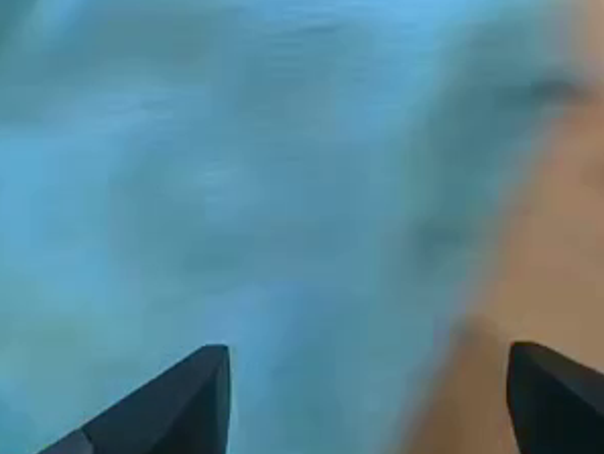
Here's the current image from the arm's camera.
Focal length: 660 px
Input: How far is the surface at column 487, row 98 from where the picture was taken in m? Digits only.
Output: 0.13
Input: Estimate the real-world distance between the surface at column 277, row 402 and the surface at column 271, row 284. Give it in m. Digits only.
Output: 0.03
Input: Estimate depth: the surface at column 529, row 196. Give it in m. Digits only.
Output: 0.12
